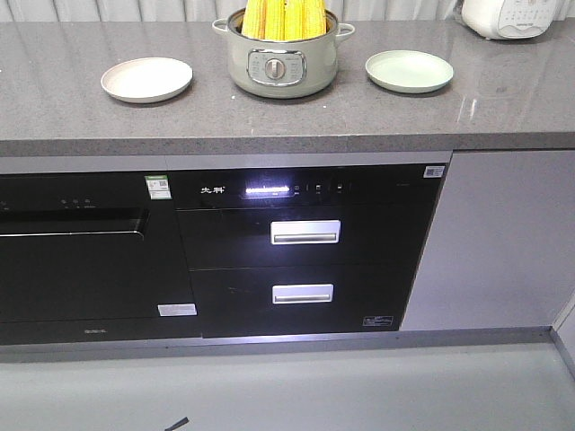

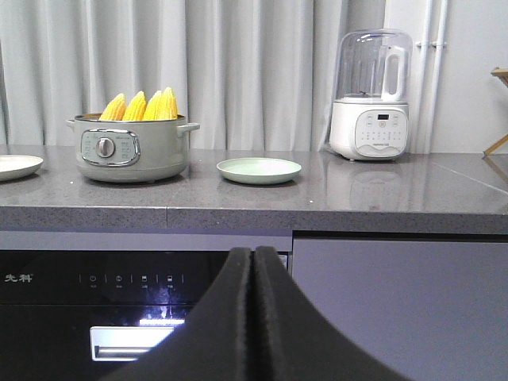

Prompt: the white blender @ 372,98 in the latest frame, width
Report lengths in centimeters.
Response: roughly 22.8 centimeters

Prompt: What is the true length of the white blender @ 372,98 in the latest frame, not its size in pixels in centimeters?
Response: around 35.8 centimeters

